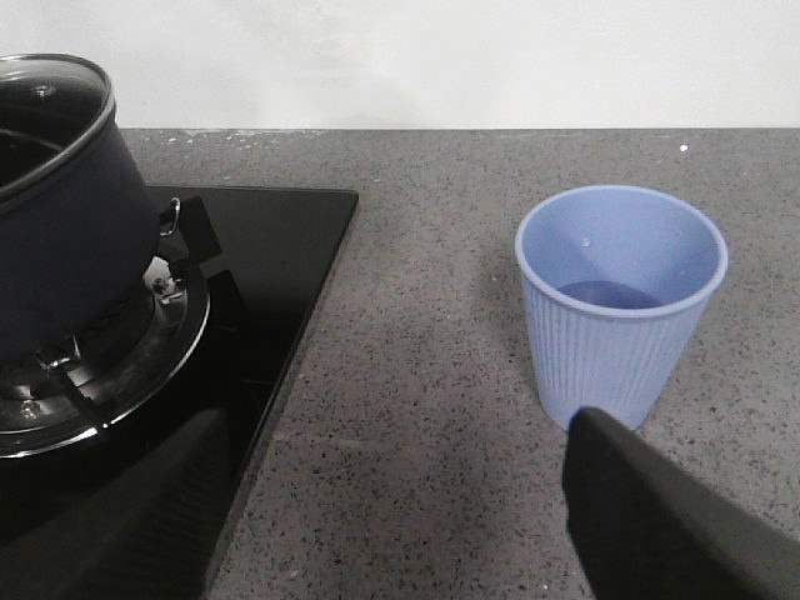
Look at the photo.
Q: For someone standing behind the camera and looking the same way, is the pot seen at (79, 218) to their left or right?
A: left
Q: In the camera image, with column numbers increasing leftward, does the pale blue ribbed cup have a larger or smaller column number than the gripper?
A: smaller
